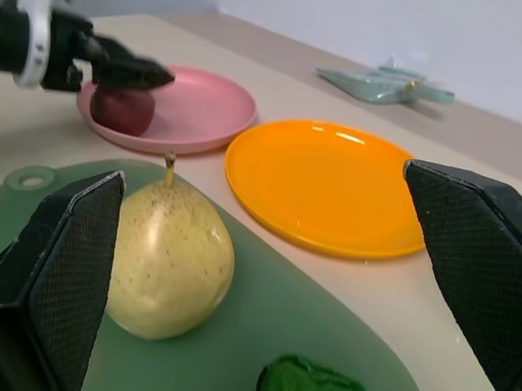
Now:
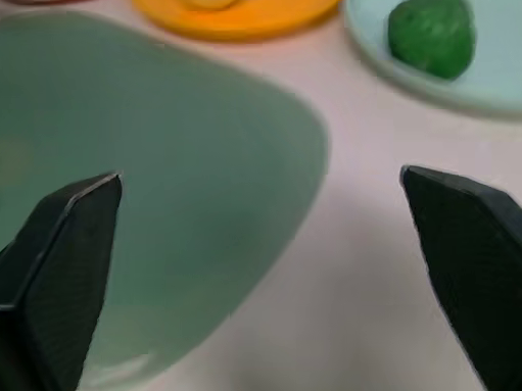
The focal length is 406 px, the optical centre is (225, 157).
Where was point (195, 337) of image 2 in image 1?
out of view
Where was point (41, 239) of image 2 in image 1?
on the gripper
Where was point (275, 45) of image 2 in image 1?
[362, 268]
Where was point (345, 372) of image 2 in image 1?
out of view
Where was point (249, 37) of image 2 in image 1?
[338, 253]
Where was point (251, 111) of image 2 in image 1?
[338, 356]
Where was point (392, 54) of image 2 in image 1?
hidden
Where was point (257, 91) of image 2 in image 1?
[345, 328]
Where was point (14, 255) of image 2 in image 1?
on the gripper
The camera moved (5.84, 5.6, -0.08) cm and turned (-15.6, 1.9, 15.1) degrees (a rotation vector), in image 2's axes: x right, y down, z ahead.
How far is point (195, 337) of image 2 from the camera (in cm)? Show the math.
In image 1: out of view, so can't triangulate
Depth ≈ 15.9 cm
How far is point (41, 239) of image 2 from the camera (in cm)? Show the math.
In image 1: it moves with the camera, so can't triangulate
Depth ≈ 6.4 cm
